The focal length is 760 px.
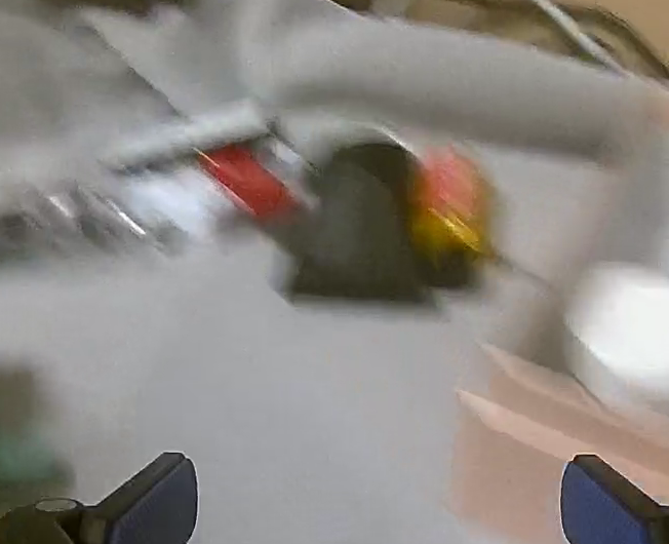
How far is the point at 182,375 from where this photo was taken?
0.903 feet

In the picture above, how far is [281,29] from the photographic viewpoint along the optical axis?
0.397m

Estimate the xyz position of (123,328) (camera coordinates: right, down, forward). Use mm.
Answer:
(-83, 22, 294)

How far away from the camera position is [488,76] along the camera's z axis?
0.378 meters

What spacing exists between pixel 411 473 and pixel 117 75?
1.053 ft

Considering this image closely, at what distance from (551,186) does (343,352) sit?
0.160 meters

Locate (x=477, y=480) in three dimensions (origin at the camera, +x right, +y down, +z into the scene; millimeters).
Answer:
(41, 60, 213)

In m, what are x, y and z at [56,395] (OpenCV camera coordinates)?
(-0.101, 0.044, 0.263)

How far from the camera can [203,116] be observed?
0.411 metres

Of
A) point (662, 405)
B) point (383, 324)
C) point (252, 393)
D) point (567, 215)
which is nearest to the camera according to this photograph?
point (662, 405)

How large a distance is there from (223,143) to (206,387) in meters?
0.145

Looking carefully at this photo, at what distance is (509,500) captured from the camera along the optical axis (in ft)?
0.683

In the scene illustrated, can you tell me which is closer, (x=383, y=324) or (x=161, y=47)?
(x=383, y=324)

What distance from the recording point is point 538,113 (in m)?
0.383

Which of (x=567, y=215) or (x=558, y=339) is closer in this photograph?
(x=558, y=339)

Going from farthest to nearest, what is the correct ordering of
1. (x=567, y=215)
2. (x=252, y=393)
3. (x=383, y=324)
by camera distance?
1. (x=567, y=215)
2. (x=383, y=324)
3. (x=252, y=393)

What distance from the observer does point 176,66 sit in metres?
0.411

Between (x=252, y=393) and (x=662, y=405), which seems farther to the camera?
(x=252, y=393)

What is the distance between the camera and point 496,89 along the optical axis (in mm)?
380

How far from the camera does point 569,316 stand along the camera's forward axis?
0.788 ft

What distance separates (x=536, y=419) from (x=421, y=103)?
0.234 meters

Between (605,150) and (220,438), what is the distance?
0.260m

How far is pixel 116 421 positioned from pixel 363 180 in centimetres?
13.9
